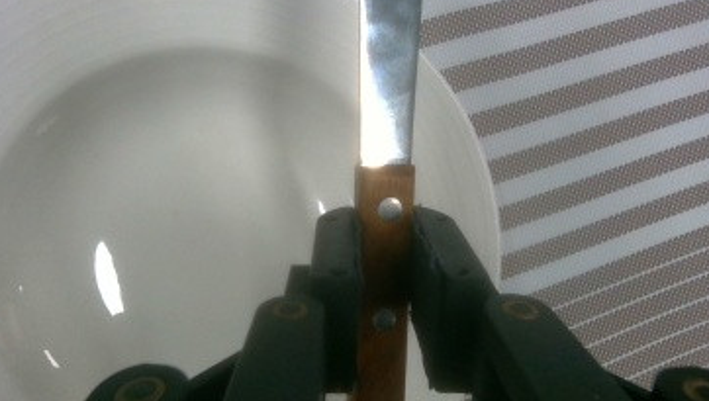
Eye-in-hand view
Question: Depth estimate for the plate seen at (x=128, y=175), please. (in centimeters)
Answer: 15.8

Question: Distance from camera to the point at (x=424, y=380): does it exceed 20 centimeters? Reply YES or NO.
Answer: NO

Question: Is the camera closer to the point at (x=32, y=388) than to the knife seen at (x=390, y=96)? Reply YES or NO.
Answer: NO

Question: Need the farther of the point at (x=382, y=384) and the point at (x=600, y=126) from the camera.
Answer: point at (x=600, y=126)

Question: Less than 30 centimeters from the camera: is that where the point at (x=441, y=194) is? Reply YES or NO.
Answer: YES

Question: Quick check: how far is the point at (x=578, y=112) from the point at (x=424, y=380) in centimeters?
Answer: 15.1

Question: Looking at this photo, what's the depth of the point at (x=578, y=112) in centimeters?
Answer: 21.5

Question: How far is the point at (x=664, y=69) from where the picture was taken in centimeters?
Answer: 22.3

